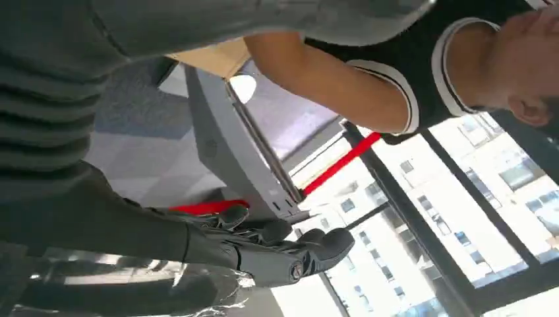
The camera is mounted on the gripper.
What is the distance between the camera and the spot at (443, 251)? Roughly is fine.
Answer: 2.5 metres
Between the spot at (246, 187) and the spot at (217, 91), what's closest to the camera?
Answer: The spot at (246, 187)
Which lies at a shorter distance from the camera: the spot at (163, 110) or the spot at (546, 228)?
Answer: The spot at (163, 110)
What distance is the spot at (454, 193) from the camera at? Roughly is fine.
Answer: 2.6 metres
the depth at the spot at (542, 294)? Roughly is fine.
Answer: 2.1 metres
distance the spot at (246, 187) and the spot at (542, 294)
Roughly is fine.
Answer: 2.5 metres
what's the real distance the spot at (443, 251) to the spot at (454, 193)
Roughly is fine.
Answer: 0.5 metres
